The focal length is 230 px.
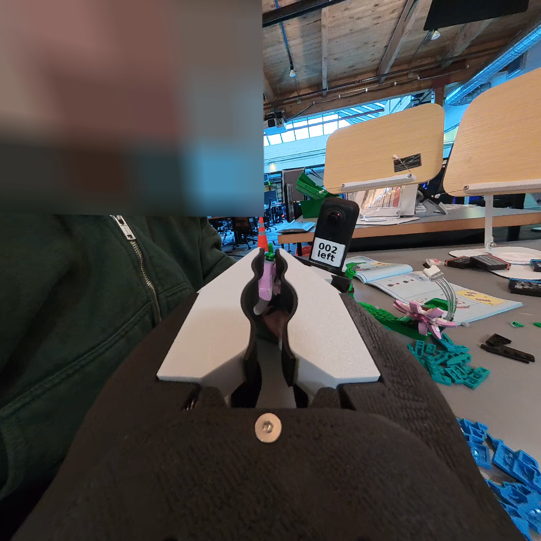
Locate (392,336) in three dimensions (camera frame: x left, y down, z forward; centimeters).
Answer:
(-4.1, 2.2, 7.6)

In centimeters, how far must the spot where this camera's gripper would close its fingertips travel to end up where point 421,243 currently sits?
75.2

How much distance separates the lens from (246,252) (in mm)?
4474

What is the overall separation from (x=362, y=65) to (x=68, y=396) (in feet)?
21.758

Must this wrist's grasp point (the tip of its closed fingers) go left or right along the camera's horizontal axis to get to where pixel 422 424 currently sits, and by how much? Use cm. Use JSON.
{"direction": "right", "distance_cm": 3.6}

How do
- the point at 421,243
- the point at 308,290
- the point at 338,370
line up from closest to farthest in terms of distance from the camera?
the point at 338,370, the point at 308,290, the point at 421,243

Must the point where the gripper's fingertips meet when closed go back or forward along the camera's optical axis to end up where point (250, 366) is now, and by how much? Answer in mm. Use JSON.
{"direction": "back", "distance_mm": 78}

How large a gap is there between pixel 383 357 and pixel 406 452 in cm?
2.6

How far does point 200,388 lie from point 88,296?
19.3cm

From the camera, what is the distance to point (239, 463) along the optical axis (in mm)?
45

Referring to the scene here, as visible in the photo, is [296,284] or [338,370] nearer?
[338,370]

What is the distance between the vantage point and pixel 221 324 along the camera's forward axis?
8.1cm

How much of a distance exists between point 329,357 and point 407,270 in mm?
524

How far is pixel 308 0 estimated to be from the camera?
267.5cm

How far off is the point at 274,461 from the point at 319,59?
601.8cm

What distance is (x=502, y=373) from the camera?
0.227 metres

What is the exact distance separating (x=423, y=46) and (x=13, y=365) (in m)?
6.760

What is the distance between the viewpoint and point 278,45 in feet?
12.643

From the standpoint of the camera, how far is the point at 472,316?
1.049 feet

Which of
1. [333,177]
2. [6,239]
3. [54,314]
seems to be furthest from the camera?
[333,177]

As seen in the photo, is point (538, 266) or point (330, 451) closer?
point (330, 451)

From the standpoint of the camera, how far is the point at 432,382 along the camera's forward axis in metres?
0.063

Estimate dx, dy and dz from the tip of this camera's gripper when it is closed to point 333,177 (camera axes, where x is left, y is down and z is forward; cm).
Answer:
(-21.9, -30.9, 63.7)

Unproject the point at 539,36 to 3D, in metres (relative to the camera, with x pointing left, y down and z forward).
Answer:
(-3.685, -3.203, 3.106)

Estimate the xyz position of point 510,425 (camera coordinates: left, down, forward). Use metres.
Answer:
(-0.189, 0.122, 0.179)

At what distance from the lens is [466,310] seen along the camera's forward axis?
33.7cm
